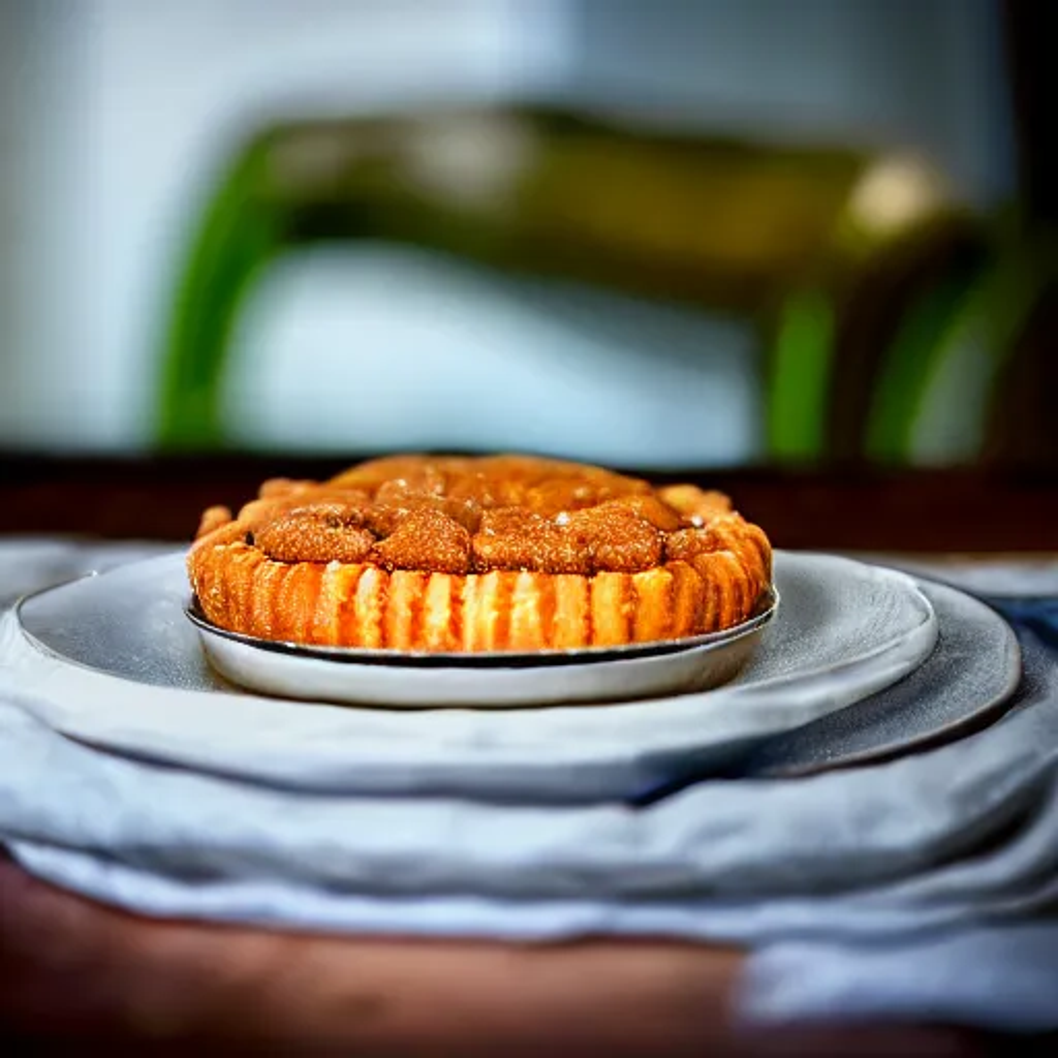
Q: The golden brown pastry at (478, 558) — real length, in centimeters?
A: Roughly 14.0 cm.
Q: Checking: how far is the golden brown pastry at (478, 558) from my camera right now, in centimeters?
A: Looks like 49.7 cm.
